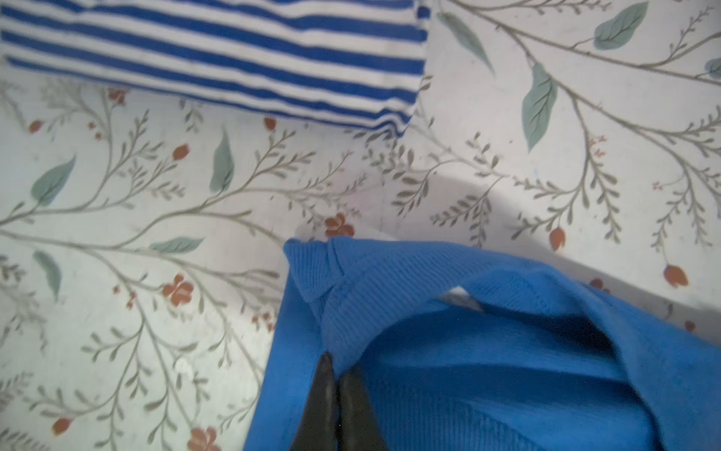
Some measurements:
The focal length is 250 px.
- the surface at (231, 323) z distance from camera (cm): 13.2
- sensor-to-surface at (275, 429) distance (cm): 12.7
- depth reading for the surface at (620, 201) (cm): 12.3
